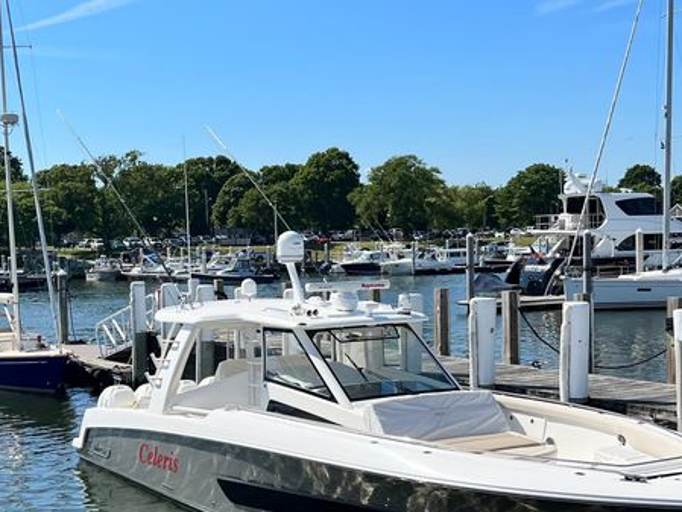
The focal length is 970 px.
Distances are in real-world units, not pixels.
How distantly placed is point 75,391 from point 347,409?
14399 millimetres

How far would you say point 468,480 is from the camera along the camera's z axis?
827 cm

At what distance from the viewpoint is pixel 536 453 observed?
9741 millimetres

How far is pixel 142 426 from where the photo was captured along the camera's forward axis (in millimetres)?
12090

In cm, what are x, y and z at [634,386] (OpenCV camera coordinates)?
(431, 192, 1453)

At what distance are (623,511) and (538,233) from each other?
43.9m

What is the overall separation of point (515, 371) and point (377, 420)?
24.1ft

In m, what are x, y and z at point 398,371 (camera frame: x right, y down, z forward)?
(0.64, 1.27, 10.78)

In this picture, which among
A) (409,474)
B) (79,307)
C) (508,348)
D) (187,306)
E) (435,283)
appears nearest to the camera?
(409,474)

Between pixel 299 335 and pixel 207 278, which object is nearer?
pixel 299 335

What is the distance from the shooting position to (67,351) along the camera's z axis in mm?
23101

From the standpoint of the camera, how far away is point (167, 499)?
12056 mm

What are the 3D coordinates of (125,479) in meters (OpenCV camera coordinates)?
(-2.87, 2.97, 12.87)

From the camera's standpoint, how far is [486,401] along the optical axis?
10.5 metres

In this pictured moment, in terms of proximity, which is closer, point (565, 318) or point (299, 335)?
point (299, 335)

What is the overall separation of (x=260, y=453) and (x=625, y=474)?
361cm

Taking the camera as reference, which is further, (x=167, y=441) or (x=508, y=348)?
(x=508, y=348)

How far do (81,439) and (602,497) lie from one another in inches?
334

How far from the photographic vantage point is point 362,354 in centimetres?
1078

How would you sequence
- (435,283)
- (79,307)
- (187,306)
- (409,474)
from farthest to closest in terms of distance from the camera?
(435,283), (79,307), (187,306), (409,474)

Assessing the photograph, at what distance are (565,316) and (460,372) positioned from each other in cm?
356

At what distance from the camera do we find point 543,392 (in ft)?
48.3

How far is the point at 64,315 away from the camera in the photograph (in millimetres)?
26608
